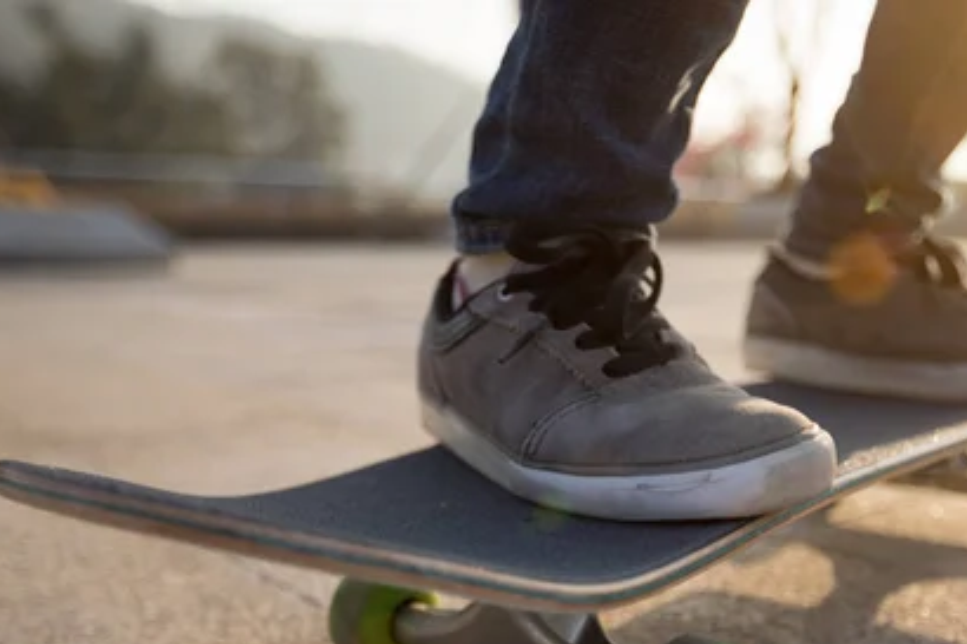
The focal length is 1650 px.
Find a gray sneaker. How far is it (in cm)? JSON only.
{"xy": [602, 392], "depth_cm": 86.0}
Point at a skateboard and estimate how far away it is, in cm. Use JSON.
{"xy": [564, 555], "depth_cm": 77.8}
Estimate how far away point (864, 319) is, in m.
1.172
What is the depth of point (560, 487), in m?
0.842
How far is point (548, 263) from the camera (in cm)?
91.6
